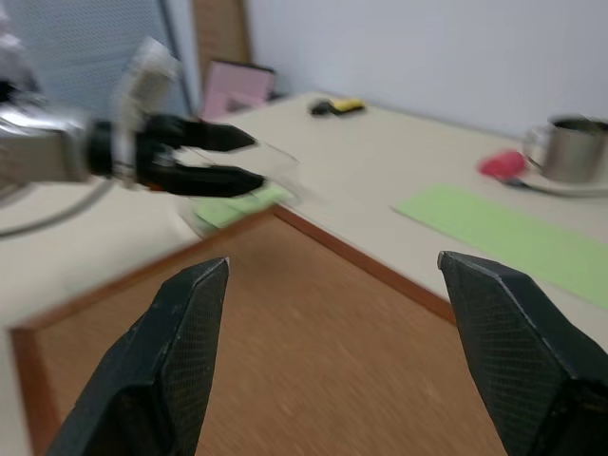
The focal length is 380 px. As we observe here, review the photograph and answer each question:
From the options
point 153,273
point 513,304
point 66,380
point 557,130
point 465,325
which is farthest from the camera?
point 557,130

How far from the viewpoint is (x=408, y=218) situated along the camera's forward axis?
43.9 centimetres

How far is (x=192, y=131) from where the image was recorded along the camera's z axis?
1.112ft

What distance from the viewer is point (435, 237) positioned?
40.5cm

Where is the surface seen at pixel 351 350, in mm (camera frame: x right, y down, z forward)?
(40, 92, 281)

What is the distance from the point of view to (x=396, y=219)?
439mm

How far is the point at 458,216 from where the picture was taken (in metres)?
0.438

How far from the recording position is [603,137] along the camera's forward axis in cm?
43.9

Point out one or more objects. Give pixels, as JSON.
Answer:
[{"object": "green note", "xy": [242, 201]}]

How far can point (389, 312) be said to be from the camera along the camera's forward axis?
12.18 inches

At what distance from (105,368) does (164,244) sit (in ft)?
1.266

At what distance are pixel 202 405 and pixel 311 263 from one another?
0.293 metres

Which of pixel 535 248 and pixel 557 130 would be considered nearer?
pixel 535 248

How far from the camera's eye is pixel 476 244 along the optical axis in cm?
38.9

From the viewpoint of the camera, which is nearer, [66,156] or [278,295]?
[66,156]

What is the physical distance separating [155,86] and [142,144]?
0.150 feet

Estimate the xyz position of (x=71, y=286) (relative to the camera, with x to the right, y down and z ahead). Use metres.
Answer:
(-0.230, 0.058, 0.373)

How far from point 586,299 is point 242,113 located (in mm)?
722
